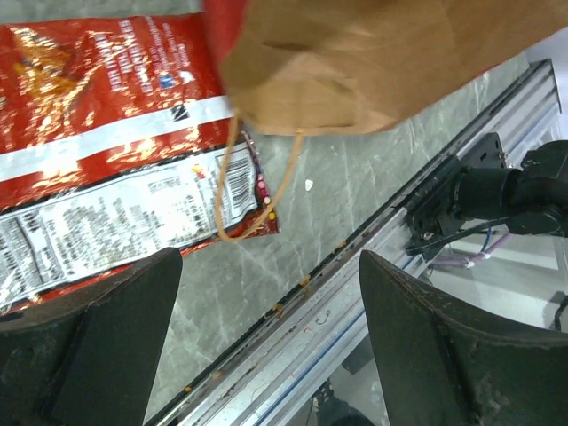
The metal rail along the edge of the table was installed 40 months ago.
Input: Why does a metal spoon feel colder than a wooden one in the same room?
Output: Metal conducts heat away from your hand faster than wood does.
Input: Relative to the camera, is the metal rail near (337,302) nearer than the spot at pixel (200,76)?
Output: no
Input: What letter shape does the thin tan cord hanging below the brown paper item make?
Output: U
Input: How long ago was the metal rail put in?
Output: The metal rail was installed 40 months ago.
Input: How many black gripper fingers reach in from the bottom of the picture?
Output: Two fingers
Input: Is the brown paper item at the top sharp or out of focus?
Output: Out of focus
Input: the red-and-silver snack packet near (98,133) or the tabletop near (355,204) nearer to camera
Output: the red-and-silver snack packet
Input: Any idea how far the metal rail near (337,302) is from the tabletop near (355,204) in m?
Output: 0.102 meters
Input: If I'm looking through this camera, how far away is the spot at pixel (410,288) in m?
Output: 0.098 meters
